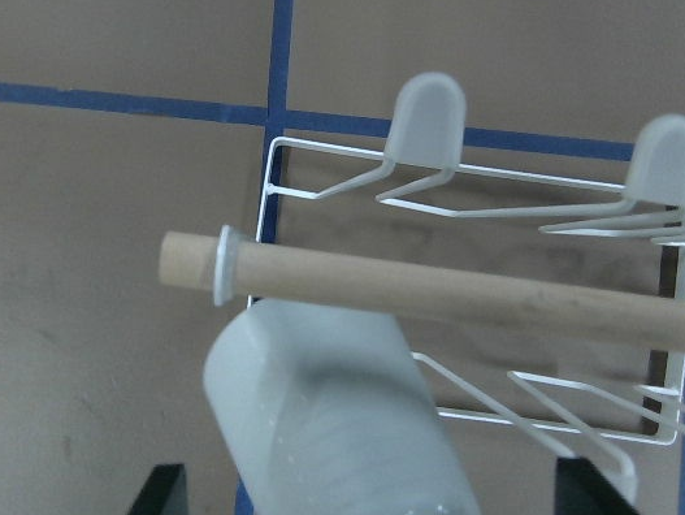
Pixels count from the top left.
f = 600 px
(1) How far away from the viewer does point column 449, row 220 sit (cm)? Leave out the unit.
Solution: 32.3
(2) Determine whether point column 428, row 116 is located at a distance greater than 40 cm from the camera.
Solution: no
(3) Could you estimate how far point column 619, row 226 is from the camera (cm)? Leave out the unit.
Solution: 32.9
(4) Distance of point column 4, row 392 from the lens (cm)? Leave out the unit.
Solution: 30.7
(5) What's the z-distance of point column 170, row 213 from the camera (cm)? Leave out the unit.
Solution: 31.4
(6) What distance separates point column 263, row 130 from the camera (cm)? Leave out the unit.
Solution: 31.8
